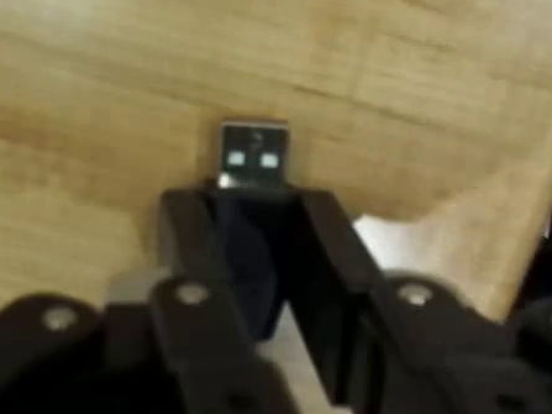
How far off is the small USB plug located at (252,156) from whoever took this picture?
Approx. 16.6 cm
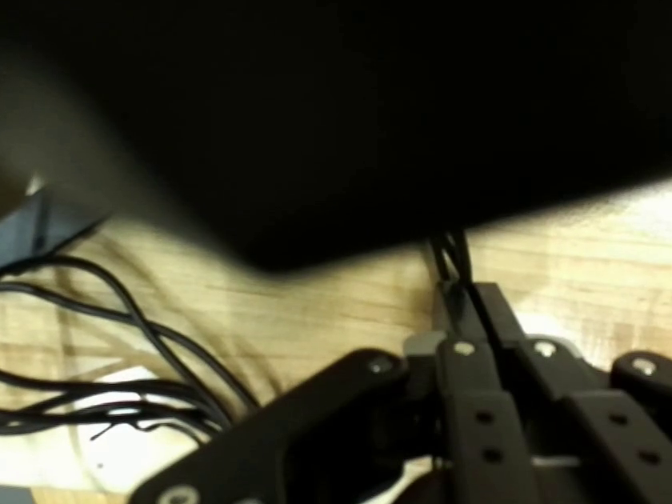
How far off is pixel (557,250) from whoever took this picture?
Approx. 17.4 cm
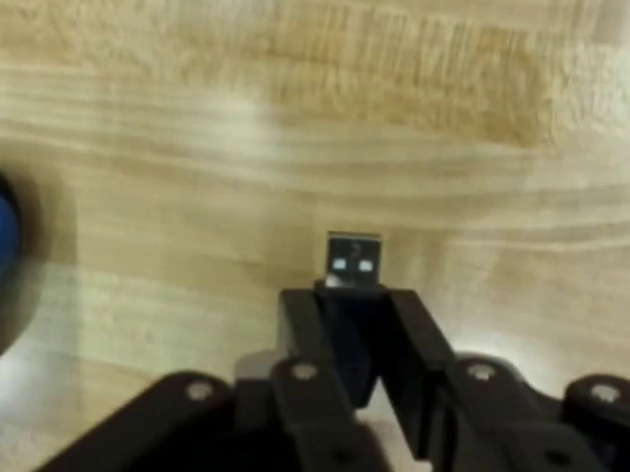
How far off is pixel (149,323) from whoever took this picture?
Approx. 19.6 cm
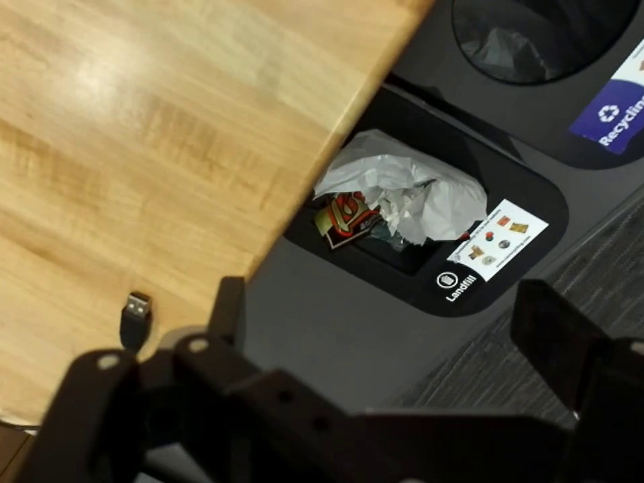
How far off is the white bag located at (438,194) from whoever took this picture?
Approx. 59.2 cm
